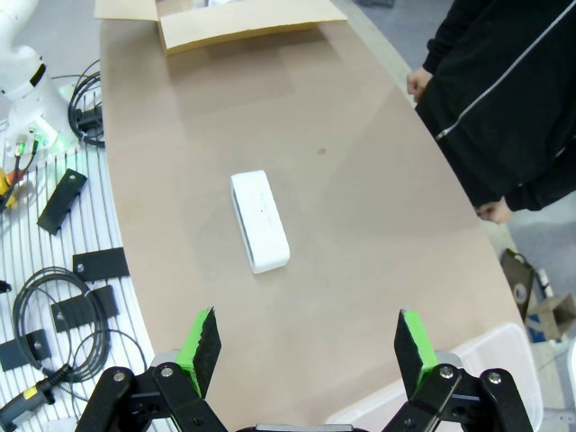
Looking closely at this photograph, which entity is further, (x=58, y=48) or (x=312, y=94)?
(x=58, y=48)

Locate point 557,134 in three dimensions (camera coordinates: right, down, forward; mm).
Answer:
(497, -162, 438)

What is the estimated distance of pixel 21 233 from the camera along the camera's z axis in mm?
570

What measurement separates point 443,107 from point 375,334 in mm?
505

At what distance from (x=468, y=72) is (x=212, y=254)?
596 millimetres

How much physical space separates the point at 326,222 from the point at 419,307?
7.95 inches

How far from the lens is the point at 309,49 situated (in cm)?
65.0

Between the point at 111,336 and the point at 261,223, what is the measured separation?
0.386 metres

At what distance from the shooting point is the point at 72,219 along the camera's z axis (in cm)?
60.2

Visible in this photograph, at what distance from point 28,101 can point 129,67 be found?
0.252 metres

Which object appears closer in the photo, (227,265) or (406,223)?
(227,265)

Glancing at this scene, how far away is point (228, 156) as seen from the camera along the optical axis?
528mm

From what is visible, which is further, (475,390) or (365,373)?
(365,373)

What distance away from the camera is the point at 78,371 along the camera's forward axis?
0.491m

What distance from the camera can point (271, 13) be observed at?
51.9 centimetres

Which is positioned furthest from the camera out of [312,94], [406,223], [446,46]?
[446,46]

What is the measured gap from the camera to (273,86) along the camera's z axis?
1.949 feet

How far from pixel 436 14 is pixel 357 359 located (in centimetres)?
297.2

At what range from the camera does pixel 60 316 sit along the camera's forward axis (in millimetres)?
515

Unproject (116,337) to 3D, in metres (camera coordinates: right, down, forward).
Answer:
(-0.322, 0.215, 0.532)

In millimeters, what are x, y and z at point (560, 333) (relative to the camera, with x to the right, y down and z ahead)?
(1458, 592, 1232)

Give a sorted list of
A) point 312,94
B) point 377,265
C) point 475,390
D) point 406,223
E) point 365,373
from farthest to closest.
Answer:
point 312,94, point 406,223, point 377,265, point 365,373, point 475,390

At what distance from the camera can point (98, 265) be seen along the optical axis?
0.565 m
